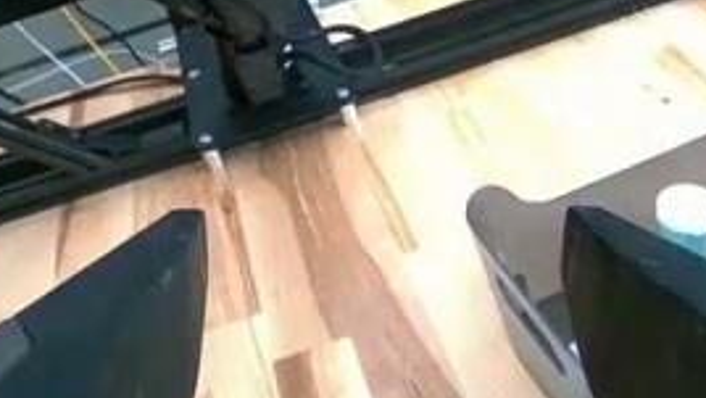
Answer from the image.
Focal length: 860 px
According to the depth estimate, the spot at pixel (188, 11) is 572 mm from the camera.
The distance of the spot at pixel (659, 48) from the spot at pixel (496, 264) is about 306 mm.
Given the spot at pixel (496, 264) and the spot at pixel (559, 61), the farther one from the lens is the spot at pixel (559, 61).
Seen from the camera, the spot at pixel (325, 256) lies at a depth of 523 mm.
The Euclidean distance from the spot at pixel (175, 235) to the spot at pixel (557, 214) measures 356 mm.
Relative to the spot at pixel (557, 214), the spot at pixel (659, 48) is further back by 186 mm.
